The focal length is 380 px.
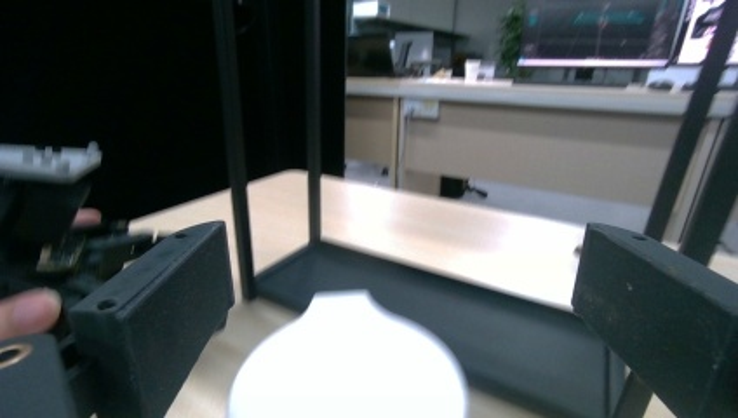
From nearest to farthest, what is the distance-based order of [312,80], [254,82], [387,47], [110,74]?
[312,80] < [110,74] < [254,82] < [387,47]

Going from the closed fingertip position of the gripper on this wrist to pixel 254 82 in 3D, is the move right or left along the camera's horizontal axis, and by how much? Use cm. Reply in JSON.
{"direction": "left", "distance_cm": 45.4}

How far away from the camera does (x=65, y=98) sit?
95.4 centimetres

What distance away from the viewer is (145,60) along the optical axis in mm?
1134

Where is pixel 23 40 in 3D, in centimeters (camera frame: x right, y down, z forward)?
(-78.6, -38.5, 85.9)

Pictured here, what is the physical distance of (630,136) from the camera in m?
1.146

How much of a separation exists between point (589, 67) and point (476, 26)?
124.99 inches

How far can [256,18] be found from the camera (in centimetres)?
139.8

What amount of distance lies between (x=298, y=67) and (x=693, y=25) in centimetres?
161.7

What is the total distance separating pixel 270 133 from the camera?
5.172 ft

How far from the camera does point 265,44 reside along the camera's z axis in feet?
4.729

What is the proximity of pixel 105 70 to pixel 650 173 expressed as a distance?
1.609 m

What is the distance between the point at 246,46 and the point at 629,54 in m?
1.644

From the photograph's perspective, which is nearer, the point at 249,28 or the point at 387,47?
the point at 249,28

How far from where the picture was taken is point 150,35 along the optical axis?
3.732ft

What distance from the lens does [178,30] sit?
4.023ft

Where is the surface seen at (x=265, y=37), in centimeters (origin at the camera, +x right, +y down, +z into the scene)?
(-39.4, -65.6, 143.4)

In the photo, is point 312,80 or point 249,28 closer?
point 312,80

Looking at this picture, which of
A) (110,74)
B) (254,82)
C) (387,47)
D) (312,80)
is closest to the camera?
(312,80)

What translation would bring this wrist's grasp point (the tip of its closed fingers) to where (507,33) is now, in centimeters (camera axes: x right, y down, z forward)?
(117.3, -151.4, 311.3)

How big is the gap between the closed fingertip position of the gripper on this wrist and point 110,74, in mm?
1247

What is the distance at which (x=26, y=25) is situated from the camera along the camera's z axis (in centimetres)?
86.1

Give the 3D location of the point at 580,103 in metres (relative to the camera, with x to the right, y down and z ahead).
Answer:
(0.663, -0.334, 1.183)

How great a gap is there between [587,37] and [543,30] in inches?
7.64

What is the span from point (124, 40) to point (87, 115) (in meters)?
0.242

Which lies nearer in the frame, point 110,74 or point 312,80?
point 312,80
